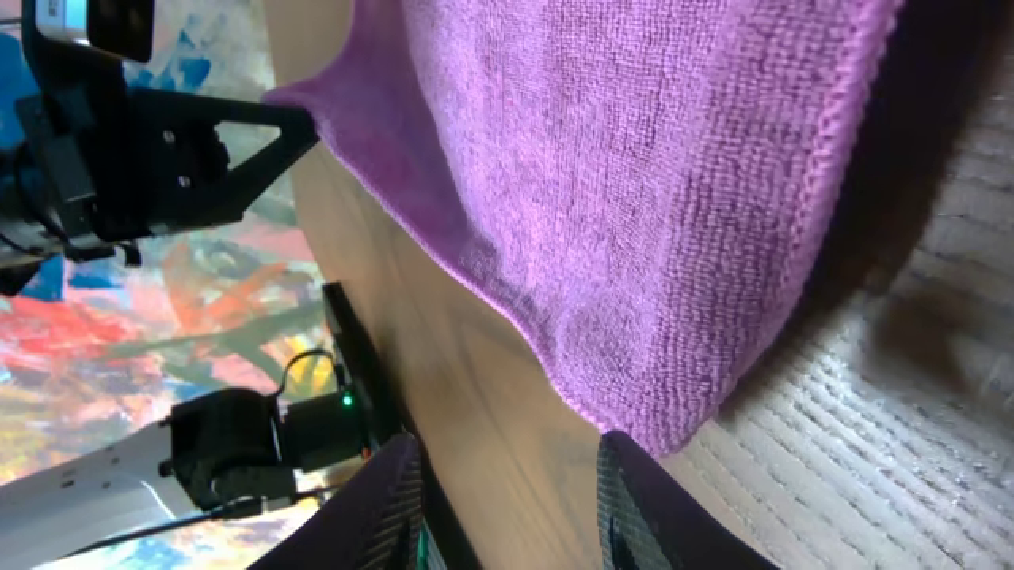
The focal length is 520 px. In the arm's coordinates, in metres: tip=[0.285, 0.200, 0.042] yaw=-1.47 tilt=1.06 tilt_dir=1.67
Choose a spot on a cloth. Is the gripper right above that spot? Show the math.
Cloth: pixel (650, 415)
Going straight down, the gripper lands at: (647, 410)
Offset right in the picture ≈ 0.000 m
Offset up in the picture ≈ -0.001 m
Picture right, in the arm's axes = (cos(yaw), sin(yaw)) = (cos(-1.47), sin(-1.47)) = (0.101, -0.995)
Picture up, in the arm's axes = (-sin(yaw), cos(yaw)) = (0.995, 0.101)
Move = offset right · picture right + offset up · picture up = 0.000 · (0.101, -0.995) + (-0.001) · (0.995, 0.101) = (-0.001, 0.000) m
Goal = tip + move = (0.285, 0.200) + (-0.001, 0.000) = (0.284, 0.200) m
Distance to move = √((-0.001)² + 0.000²) = 0.001 m
Lined up (within 0.02 m)? 0.001 < 0.02, so yes
